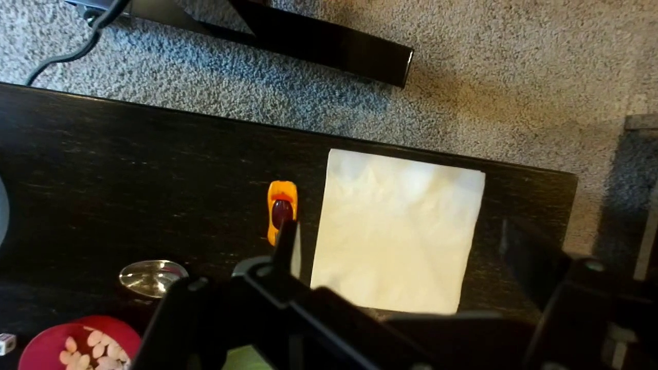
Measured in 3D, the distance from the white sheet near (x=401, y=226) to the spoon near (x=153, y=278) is 0.265 m.
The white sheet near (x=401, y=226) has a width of 0.165 m.
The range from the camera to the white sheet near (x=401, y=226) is 0.404 m.
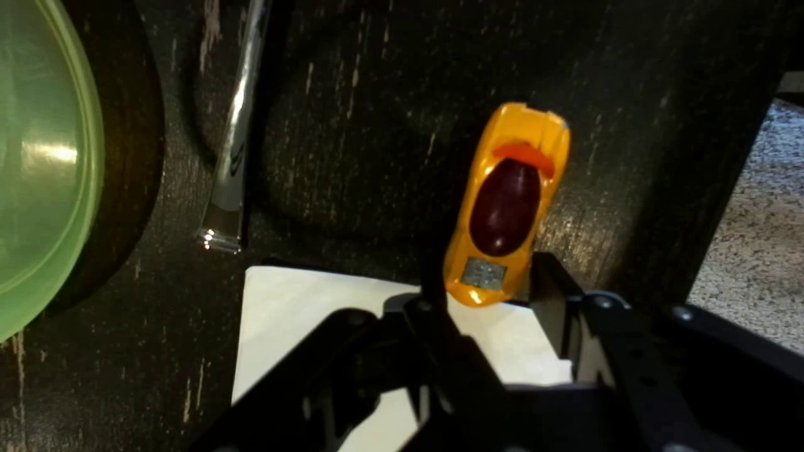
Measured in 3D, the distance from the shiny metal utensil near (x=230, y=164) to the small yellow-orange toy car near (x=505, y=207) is 0.096 m.
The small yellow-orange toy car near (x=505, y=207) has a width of 0.026 m.
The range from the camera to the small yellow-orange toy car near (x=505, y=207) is 0.143 m.
